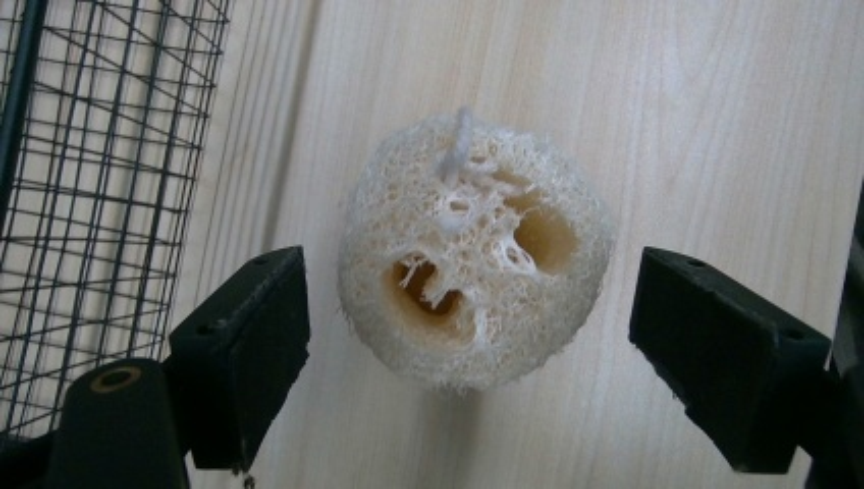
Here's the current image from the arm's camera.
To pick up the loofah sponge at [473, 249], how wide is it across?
about 5.8 cm
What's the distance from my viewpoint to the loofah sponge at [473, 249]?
about 9.7 cm
